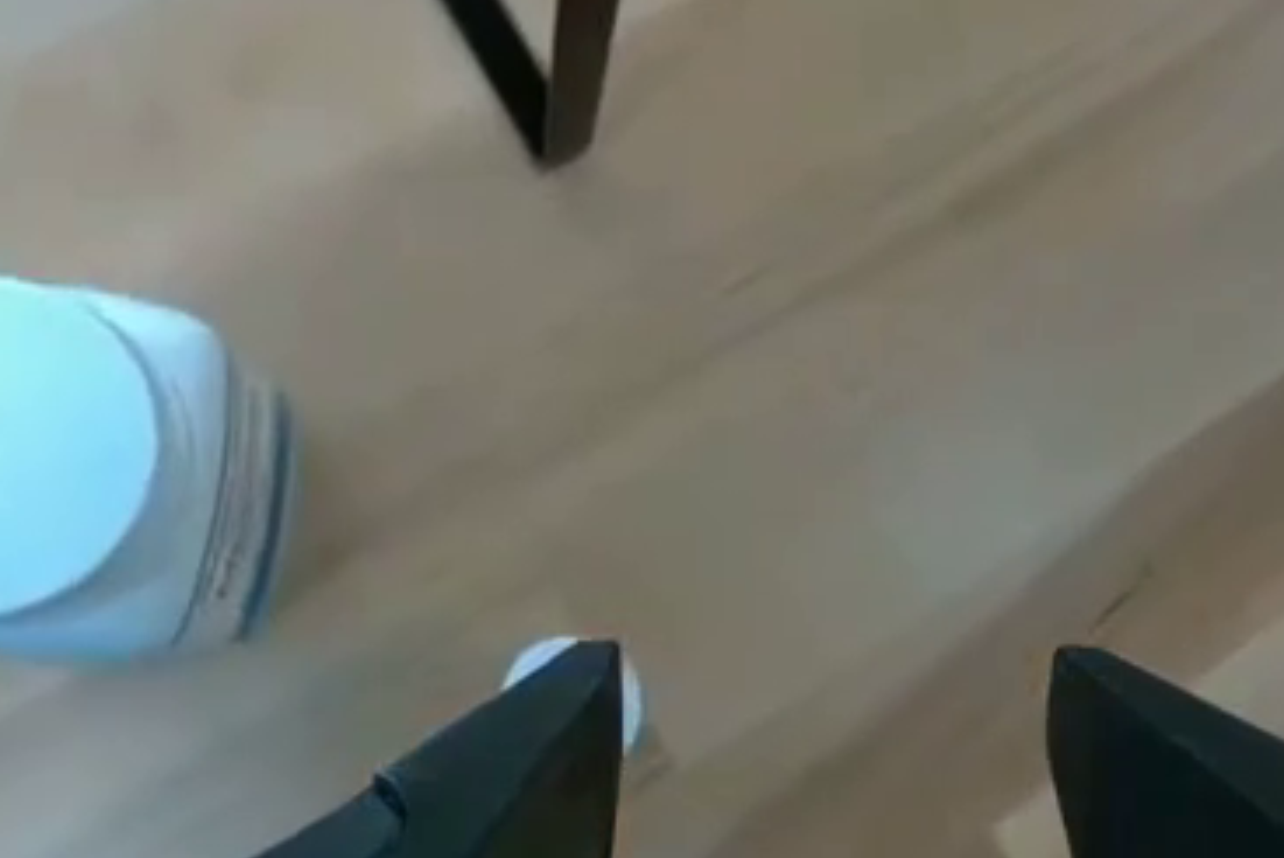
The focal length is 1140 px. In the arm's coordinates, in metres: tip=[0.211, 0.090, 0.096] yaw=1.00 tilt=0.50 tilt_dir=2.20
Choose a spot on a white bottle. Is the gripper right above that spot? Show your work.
White bottle: at (33, 446)
Where the gripper would land: (692, 671)
Gap right in the image ≈ -0.087 m
Gap up in the image ≈ 0.027 m
Image right, in the arm's axes = (cos(yaw), sin(yaw)) = (cos(1.00), sin(1.00)) = (0.540, 0.841)
Image up, in the arm's axes = (-sin(yaw), cos(yaw)) = (-0.841, 0.540)
Move = gap right × image right + gap up × image up = -0.087 × (0.540, 0.841) + 0.027 × (-0.841, 0.540) = (-0.070, -0.059) m
Target = tip + move = (0.211, 0.090) + (-0.070, -0.059) = (0.141, 0.031) m
Distance to move = √((-0.070)² + (-0.059)²) = 0.092 m
Lined up (within 0.02 m)? 0.092 ≥ 0.02, so no
